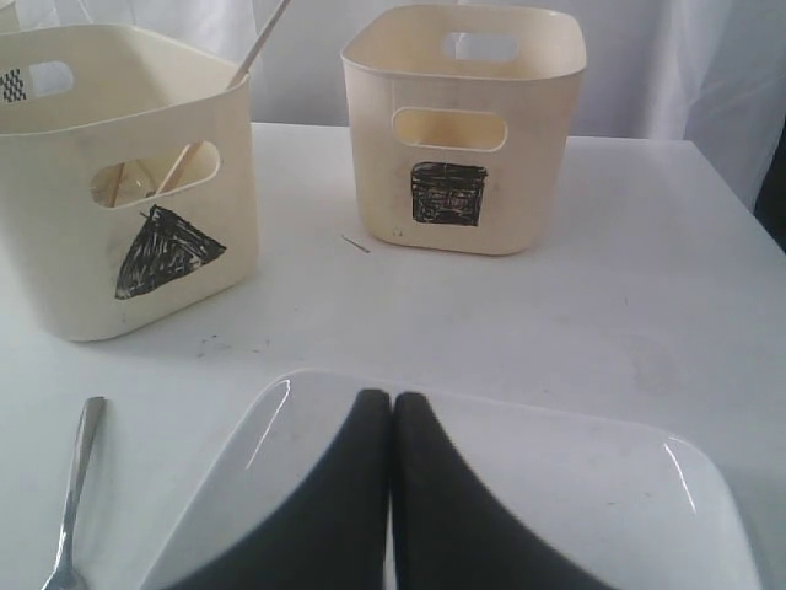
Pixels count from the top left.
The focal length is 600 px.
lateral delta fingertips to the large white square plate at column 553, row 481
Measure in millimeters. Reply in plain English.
The side-to-side move that centers the gripper on the large white square plate at column 553, row 481 is 87 mm to the right.
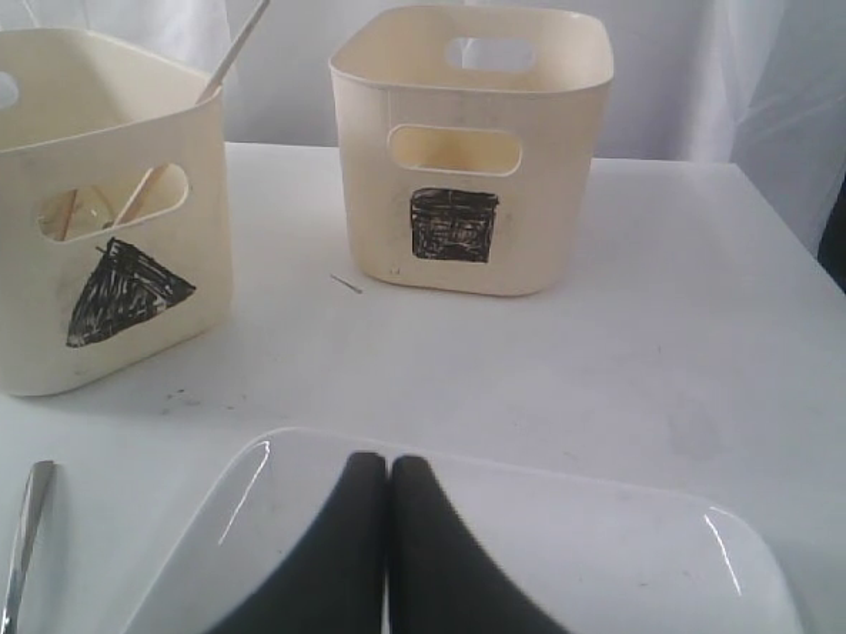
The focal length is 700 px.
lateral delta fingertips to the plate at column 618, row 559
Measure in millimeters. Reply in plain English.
The side-to-side move that centers the gripper on the plate at column 618, row 559 is 106 mm to the right.
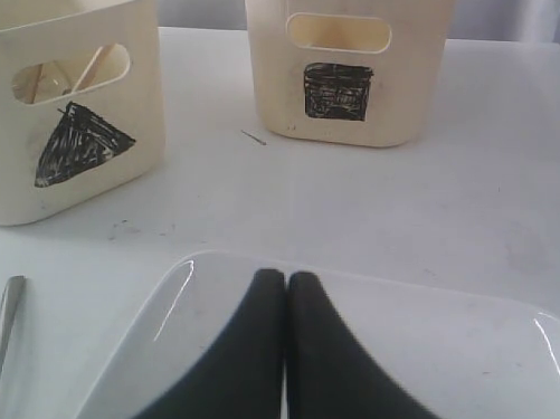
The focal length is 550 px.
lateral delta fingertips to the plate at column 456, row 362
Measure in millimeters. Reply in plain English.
The side-to-side move that centers the gripper on the plate at column 456, row 362 is 98 mm to the right.
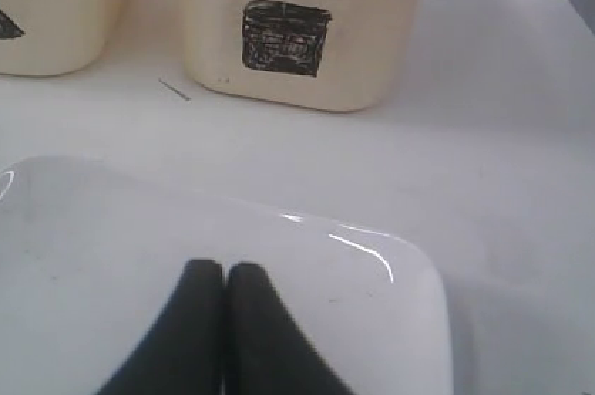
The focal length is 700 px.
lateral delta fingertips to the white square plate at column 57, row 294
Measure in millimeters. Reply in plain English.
The side-to-side move that centers the gripper on the white square plate at column 57, row 294 is 84 mm to the left.
